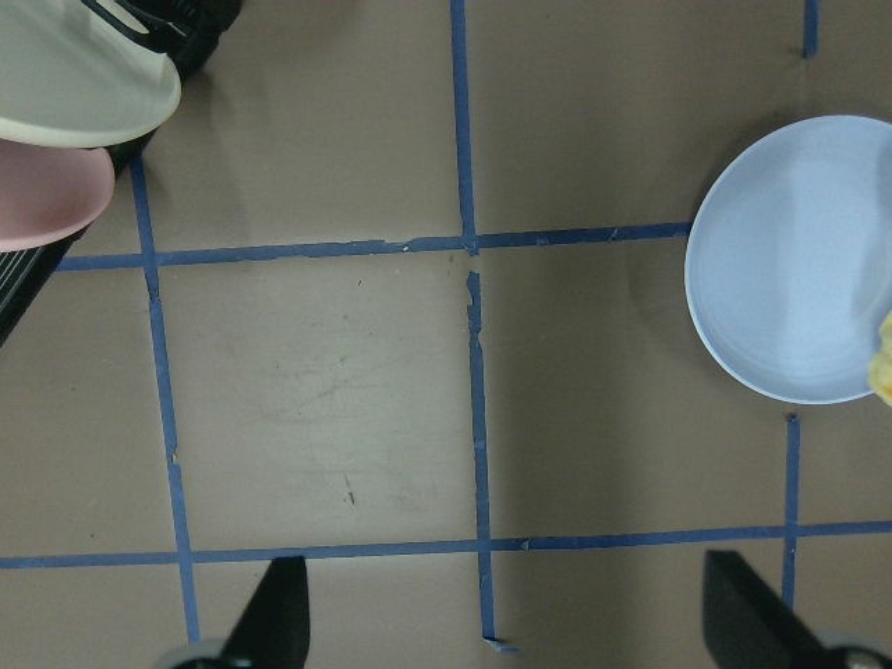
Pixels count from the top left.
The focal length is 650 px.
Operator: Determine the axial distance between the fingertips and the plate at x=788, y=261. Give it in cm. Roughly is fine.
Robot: 32 centimeters
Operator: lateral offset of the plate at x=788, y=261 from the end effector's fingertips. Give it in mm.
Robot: right 233 millimeters
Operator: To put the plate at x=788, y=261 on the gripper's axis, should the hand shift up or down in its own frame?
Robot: up
